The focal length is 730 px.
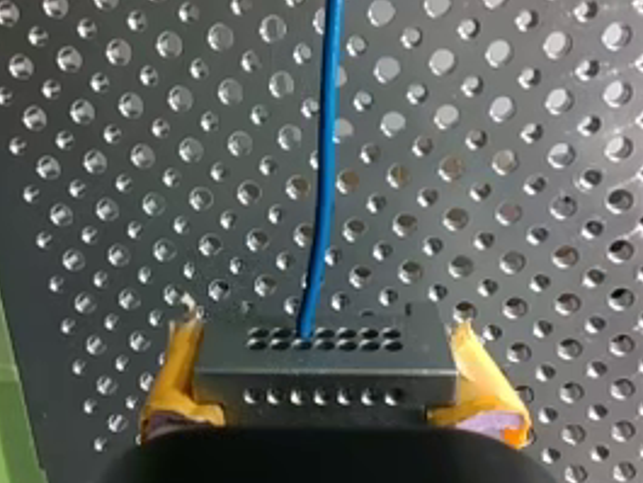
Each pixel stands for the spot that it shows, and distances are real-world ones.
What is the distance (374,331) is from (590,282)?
0.195 meters

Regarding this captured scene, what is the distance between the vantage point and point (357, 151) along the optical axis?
0.280 m

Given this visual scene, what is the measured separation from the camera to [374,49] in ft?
0.879

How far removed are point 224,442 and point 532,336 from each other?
9.34 inches

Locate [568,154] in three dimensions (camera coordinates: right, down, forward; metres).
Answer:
(0.093, -0.033, 0.275)

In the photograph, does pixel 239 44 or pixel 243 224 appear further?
pixel 243 224

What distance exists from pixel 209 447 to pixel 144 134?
223 millimetres

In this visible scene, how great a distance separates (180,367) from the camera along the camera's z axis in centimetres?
12.1

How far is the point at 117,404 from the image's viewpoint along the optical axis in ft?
1.081

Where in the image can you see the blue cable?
(328, 117)

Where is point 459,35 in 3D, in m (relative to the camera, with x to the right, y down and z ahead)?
(0.050, -0.074, 0.264)

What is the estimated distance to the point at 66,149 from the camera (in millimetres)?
293

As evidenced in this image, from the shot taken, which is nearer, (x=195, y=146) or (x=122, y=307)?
(x=195, y=146)

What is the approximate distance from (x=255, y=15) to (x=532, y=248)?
0.138 metres

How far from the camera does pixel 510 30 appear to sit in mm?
261

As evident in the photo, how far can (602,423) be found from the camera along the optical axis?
0.308m

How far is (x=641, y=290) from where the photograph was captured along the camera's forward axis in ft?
0.944

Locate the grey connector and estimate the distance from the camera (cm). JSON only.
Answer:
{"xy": [328, 362], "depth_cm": 11.4}

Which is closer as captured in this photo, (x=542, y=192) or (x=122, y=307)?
(x=542, y=192)
